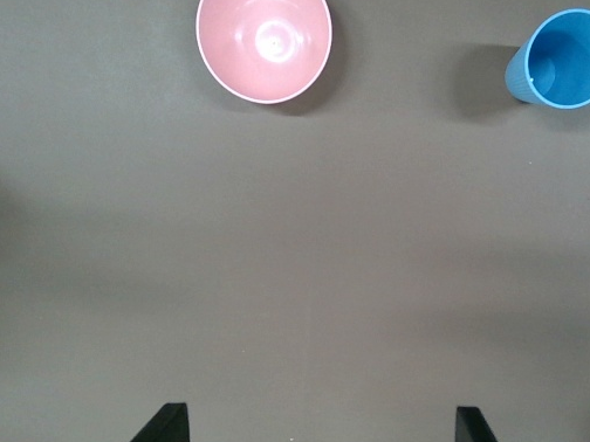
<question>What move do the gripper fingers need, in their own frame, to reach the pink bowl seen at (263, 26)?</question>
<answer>left by 8.5 centimetres, up by 26.2 centimetres, forward by 35.2 centimetres</answer>
